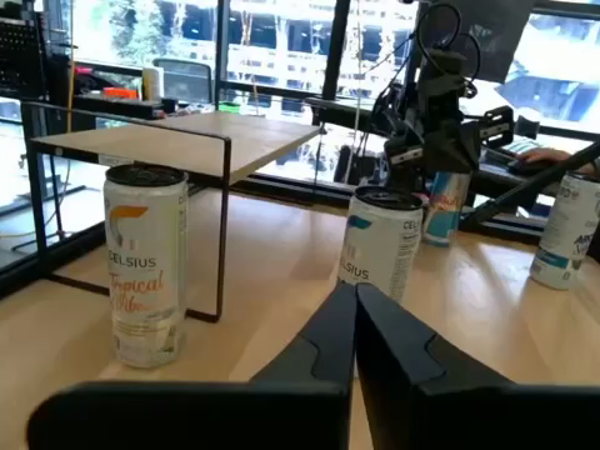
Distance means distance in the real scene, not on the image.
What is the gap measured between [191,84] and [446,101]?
2936mm

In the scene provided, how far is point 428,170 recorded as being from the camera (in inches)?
22.69

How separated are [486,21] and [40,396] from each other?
49.68 inches

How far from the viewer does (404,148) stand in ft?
1.881

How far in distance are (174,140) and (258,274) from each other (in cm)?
17.9

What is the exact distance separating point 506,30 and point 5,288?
51.99 inches

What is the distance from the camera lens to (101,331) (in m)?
0.359

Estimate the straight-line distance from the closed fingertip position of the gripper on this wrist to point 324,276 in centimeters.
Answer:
39.6

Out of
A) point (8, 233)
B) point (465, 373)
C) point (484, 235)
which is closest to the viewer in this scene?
point (465, 373)

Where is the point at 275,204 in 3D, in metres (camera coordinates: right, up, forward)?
(-0.043, 0.037, 0.732)

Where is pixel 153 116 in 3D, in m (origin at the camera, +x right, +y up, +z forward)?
(-0.763, 0.563, 2.132)

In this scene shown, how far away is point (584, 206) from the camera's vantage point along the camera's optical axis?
0.504 m

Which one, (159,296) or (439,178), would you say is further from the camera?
(439,178)

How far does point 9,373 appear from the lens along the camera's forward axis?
302 mm

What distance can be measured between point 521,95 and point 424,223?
2.855m

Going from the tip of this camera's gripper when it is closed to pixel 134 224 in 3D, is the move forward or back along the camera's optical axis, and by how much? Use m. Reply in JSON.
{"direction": "forward", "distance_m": 0.168}

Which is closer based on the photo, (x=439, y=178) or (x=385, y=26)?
(x=439, y=178)

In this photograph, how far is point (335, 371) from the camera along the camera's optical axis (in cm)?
6.0

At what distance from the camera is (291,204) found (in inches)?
29.25

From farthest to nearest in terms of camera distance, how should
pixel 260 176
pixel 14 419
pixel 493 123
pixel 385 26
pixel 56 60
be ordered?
pixel 385 26 → pixel 56 60 → pixel 260 176 → pixel 493 123 → pixel 14 419

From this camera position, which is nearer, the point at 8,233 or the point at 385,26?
the point at 8,233

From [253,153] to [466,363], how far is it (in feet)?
1.275

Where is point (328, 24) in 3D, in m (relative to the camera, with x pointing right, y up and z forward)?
(0.208, 1.464, 2.954)

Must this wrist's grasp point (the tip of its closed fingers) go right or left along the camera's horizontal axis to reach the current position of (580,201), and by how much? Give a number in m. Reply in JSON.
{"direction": "right", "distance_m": 0.347}

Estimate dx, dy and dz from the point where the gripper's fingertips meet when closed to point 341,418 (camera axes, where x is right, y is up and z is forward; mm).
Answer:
(-10, 3, -72)

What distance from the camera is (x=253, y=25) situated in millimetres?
3044

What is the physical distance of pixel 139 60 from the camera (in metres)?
3.232
